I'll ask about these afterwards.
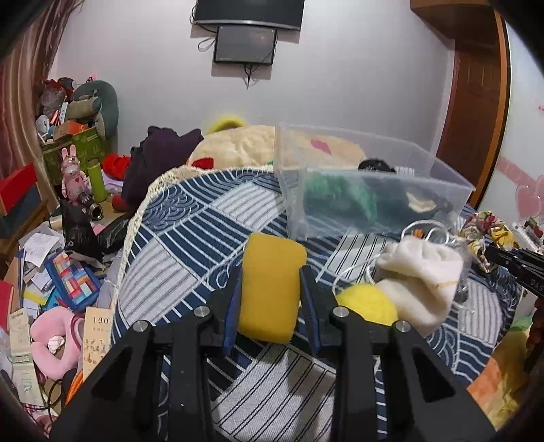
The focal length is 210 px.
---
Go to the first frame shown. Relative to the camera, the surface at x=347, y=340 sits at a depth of 2.4 inches.
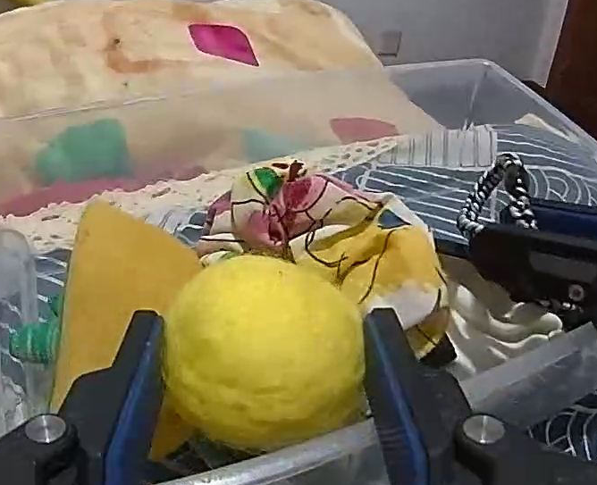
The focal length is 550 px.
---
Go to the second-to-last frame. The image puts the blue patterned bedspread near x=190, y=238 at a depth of 7.7 inches.
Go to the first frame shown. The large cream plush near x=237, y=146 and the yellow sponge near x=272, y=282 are 25.0 inches apart.
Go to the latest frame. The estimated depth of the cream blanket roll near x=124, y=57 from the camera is 23.8 inches.
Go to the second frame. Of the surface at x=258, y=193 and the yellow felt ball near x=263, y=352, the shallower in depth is the yellow felt ball near x=263, y=352.
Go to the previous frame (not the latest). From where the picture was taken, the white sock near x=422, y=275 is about 4.2 inches away.
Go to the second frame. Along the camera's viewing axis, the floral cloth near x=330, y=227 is 6.0 inches out.
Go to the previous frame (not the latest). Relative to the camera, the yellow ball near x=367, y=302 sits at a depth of 4.3 inches.
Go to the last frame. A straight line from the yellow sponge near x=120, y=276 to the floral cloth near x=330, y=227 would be 2.3 inches long.
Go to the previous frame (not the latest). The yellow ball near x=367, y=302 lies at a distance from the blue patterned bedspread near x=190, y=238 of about 6.5 inches.
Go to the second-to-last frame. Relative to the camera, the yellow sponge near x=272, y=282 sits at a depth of 4.6 inches.
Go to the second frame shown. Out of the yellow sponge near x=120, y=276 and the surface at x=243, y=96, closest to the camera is the yellow sponge near x=120, y=276.
